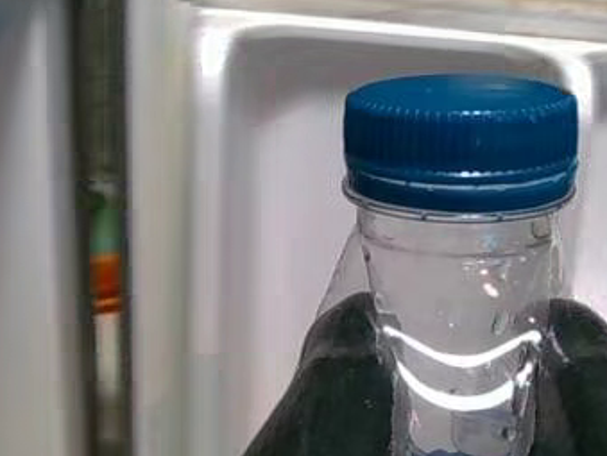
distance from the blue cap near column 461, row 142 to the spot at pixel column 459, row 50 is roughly 25 cm
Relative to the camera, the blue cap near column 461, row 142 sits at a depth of 7 cm.
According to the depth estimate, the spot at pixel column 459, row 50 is 31 cm from the camera.
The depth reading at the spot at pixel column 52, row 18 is 34 cm.
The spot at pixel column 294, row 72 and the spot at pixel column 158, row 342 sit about 14 cm from each other.
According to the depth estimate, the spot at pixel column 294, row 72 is 32 cm from the camera.
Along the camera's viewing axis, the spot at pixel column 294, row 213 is 34 cm out.
